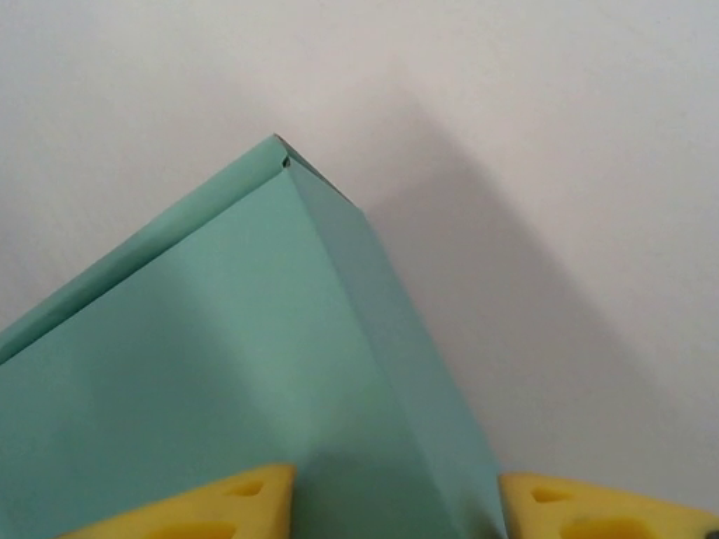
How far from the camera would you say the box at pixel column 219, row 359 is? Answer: Depth: 4.0 in.
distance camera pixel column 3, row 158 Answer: The depth is 7.9 in.
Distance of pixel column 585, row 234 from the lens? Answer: Estimated at 4.9 in.
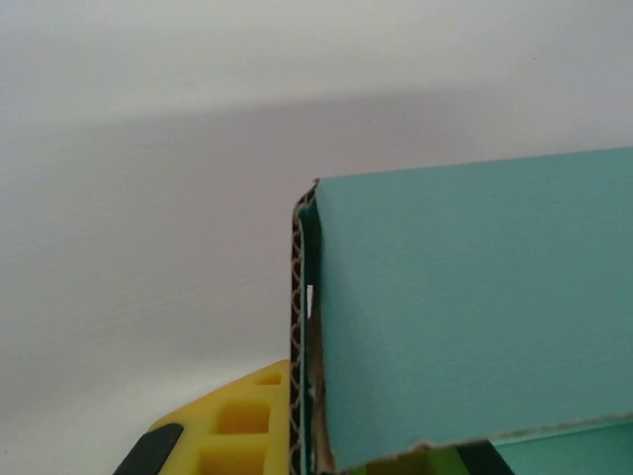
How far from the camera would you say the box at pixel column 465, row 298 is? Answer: Depth: 2.1 in.
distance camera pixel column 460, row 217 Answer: The depth is 2.4 in.
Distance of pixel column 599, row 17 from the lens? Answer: Estimated at 16.1 in.
